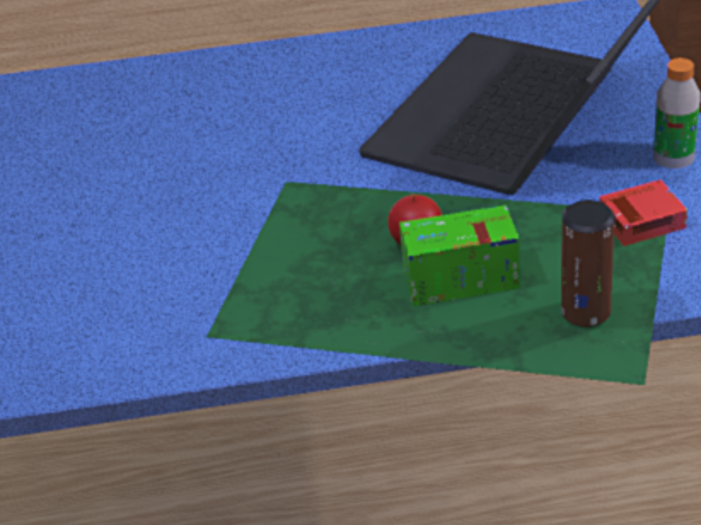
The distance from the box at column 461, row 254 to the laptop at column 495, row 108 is 37 cm.
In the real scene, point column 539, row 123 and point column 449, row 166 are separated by 14 cm, point to point.
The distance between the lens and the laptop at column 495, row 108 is 168 cm.
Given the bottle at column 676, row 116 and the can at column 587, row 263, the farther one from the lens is the bottle.
